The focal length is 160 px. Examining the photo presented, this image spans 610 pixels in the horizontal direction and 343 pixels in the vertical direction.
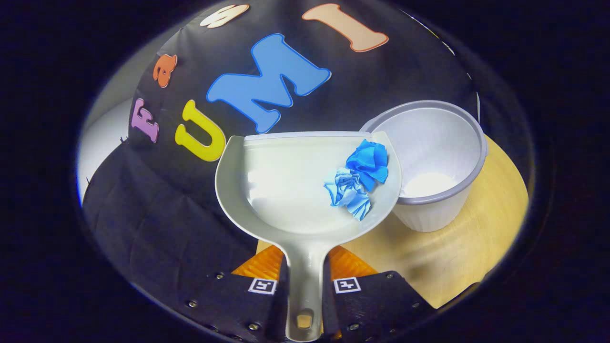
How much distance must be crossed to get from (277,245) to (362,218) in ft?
0.293

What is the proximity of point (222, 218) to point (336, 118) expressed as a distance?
82.0 centimetres

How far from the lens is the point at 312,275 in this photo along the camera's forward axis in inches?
3.61

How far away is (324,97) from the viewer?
46.1cm

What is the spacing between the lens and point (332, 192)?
155 millimetres

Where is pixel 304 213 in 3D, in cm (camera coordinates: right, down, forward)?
(-0.1, 4.6, 15.6)

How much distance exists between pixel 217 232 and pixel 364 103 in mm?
1028

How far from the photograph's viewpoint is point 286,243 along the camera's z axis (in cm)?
12.2

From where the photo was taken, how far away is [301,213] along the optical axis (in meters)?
0.156

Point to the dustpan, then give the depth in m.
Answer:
(286, 186), 0.167 m

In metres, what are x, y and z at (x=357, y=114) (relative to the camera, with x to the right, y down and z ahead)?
(0.189, -0.255, 0.501)

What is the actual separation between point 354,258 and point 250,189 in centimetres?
13.5

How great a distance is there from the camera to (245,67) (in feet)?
1.179

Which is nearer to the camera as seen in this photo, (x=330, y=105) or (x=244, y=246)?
(x=330, y=105)

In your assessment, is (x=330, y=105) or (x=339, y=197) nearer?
(x=339, y=197)

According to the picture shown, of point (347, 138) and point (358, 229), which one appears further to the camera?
point (347, 138)

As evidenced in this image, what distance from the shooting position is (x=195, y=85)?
0.368 meters

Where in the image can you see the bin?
(428,157)

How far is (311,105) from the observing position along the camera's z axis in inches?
19.09
